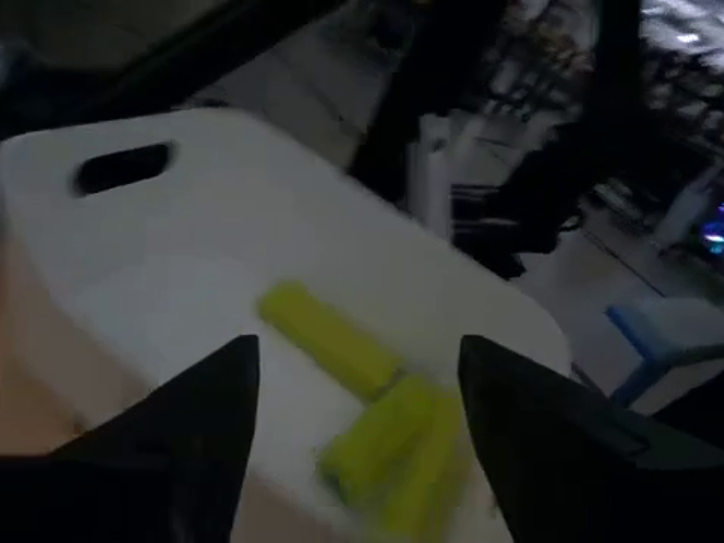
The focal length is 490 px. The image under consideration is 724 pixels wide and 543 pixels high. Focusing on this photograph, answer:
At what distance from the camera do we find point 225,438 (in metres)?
0.08

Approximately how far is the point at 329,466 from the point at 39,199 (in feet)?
0.48

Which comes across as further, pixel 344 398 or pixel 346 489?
pixel 344 398

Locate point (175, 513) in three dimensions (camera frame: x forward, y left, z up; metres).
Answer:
(0.059, 0.023, -0.030)

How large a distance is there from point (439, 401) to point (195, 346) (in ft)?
0.39

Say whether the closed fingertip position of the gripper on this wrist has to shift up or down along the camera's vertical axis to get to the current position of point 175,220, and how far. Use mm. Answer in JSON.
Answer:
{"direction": "up", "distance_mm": 44}

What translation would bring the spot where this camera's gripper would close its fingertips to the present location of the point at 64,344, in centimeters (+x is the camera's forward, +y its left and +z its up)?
(3.2, 9.2, -0.2)

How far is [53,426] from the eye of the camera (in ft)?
0.53

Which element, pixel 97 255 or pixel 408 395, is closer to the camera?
pixel 97 255

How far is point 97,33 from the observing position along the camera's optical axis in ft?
6.89

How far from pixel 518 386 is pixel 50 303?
0.13 metres

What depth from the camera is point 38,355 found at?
15.8 centimetres

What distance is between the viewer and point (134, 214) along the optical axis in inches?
8.05

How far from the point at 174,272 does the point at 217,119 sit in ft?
0.24

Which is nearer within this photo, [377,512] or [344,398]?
[377,512]

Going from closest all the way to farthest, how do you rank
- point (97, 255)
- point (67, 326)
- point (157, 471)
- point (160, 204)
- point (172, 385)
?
point (157, 471) → point (172, 385) → point (67, 326) → point (97, 255) → point (160, 204)

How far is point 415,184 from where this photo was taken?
307 millimetres

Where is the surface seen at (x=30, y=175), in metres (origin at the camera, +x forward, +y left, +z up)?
(0.151, 0.109, 0.032)

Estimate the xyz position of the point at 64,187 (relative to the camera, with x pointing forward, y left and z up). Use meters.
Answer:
(0.166, 0.107, 0.030)

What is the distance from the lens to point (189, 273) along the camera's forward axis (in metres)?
0.23

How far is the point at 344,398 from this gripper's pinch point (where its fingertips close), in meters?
0.13

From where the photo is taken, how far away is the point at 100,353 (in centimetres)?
13.2

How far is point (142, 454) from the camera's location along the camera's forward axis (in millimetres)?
56

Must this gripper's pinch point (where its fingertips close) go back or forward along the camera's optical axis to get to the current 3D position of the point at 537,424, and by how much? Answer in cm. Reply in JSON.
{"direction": "back", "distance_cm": 3.1}

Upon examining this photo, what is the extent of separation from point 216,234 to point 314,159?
0.06m

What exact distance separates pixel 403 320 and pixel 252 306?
0.08m

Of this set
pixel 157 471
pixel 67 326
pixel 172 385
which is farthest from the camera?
pixel 67 326
